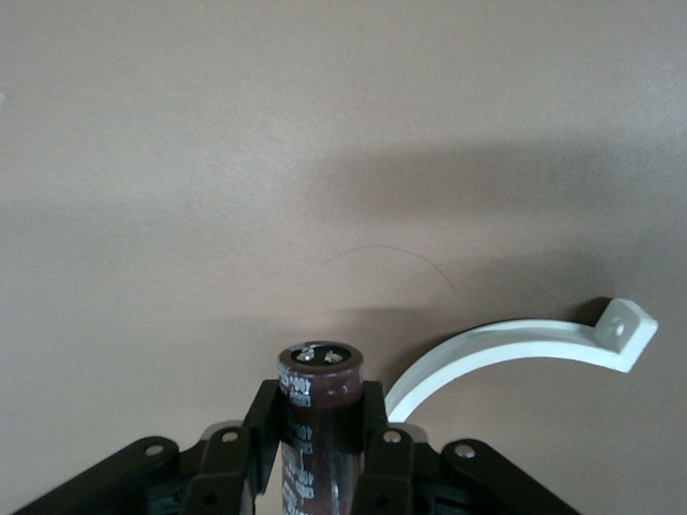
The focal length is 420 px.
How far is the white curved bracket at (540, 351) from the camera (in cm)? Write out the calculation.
Physical size ≈ 11.6 cm
Opposite edges: (394, 384), (657, 326)
Size in the image = √((657 − 394)² + (384 − 326)²) = 269 px
Distance = focal length × physical size ÷ size in the image = 420 × 11.6 ÷ 269 = 18.1 cm
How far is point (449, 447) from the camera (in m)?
0.112
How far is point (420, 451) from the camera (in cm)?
11.8
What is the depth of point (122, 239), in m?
0.210
